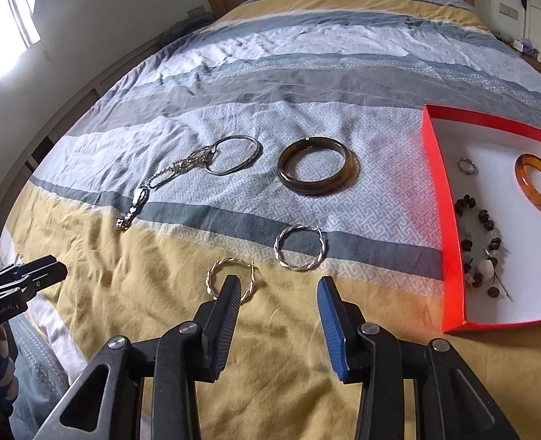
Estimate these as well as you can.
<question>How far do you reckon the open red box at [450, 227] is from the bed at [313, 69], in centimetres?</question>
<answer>36.3 cm</answer>
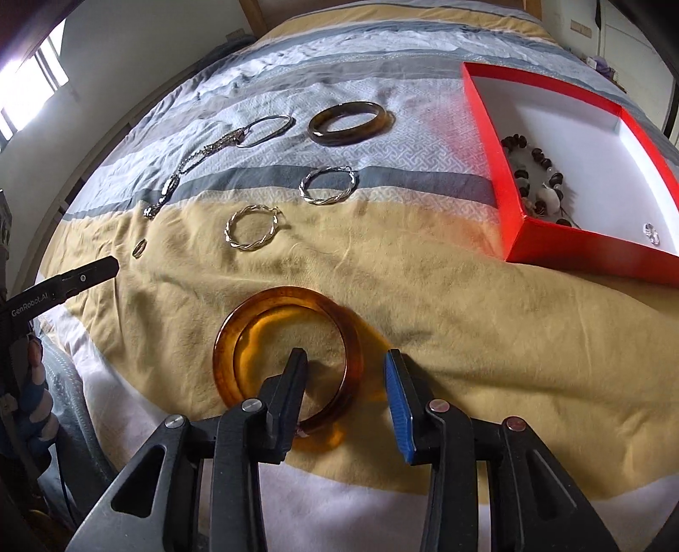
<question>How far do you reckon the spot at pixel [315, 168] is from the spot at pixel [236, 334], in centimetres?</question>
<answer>13.0 cm</answer>
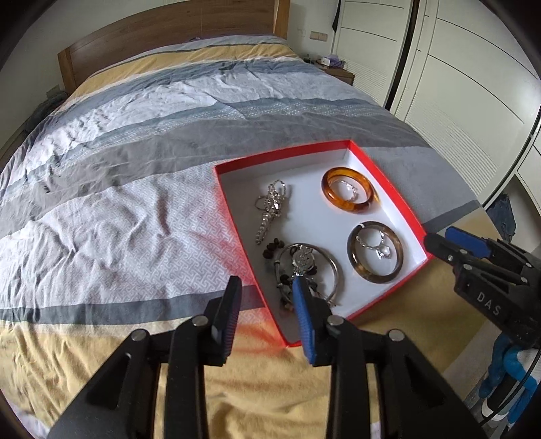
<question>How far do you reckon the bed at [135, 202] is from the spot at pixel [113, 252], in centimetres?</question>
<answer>7.7 cm</answer>
